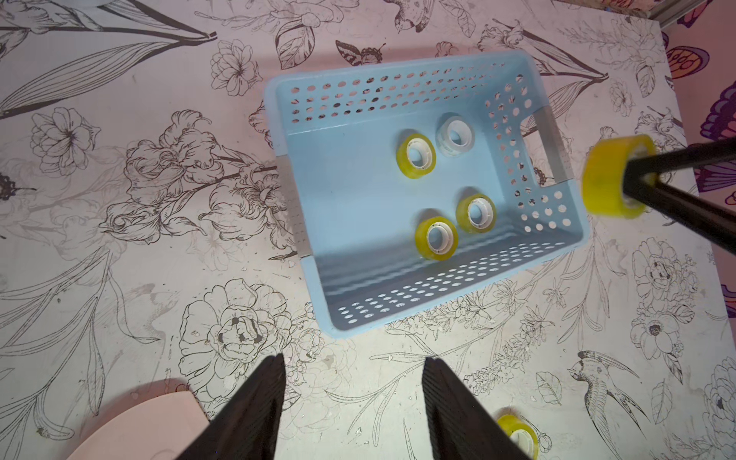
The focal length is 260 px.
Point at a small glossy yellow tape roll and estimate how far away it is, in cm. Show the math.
Location: (418, 141)
Edges: (405, 140), (427, 173)
Apparent size = sqrt((427 - 405)^2 + (173 - 140)^2) = 40 px
Physical size: about 4.6 cm
Depth = focal length * physical size / apparent size = 260 * 4.6 / 40 = 29.9 cm
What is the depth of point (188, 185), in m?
0.268
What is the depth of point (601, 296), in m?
0.362
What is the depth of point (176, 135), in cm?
27.2
